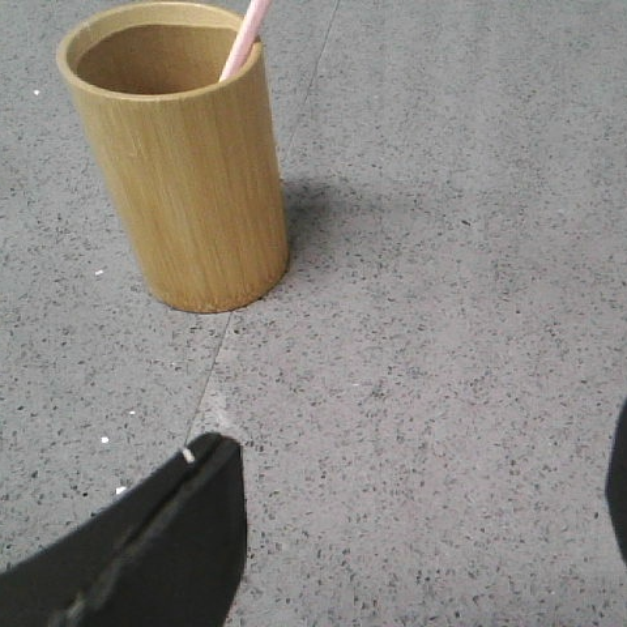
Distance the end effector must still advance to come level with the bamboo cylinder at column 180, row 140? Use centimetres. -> ~17 centimetres
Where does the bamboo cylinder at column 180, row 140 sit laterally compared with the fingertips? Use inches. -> 4 inches to the left
